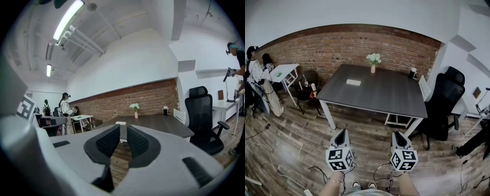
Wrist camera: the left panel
Prompt: Is it pixel (137, 72) or pixel (70, 75) that's closer to the camera?
Response: Pixel (137, 72) sits closer.

Prompt: What is the distance between the camera and pixel (91, 50)?
Response: I'd estimate 139.5 cm.

Prompt: how far pixel (70, 75) from pixel (137, 78)
Response: approx 418.2 cm

Prompt: Distance of pixel (157, 63) from the lens?
Response: I'd say 96.0 cm.

Prompt: For pixel (82, 67) and pixel (137, 78), whose distance to the camera is larger?
Response: Farther: pixel (82, 67)

